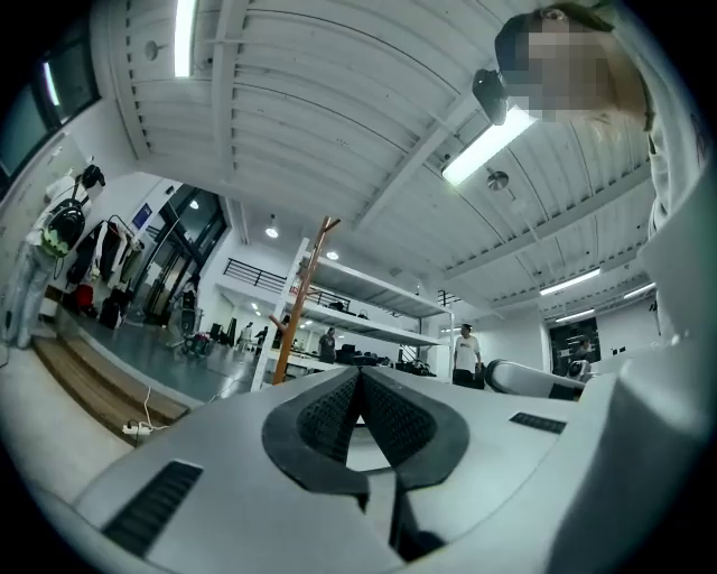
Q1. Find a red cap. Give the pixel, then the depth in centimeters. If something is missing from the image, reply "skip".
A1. skip

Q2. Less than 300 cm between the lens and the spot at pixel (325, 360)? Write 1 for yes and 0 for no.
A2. 1

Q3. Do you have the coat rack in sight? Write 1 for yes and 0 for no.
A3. 1

